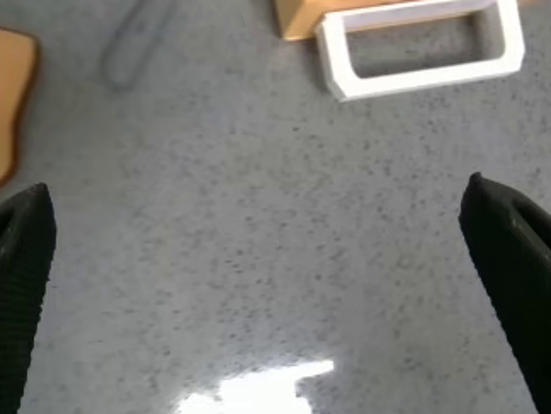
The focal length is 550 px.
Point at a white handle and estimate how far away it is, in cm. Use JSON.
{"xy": [494, 4], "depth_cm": 39.4}
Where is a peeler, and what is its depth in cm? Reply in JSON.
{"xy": [140, 34], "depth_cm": 38.7}
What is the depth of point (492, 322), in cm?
42.8
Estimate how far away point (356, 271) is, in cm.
41.7
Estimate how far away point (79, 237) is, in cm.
39.6
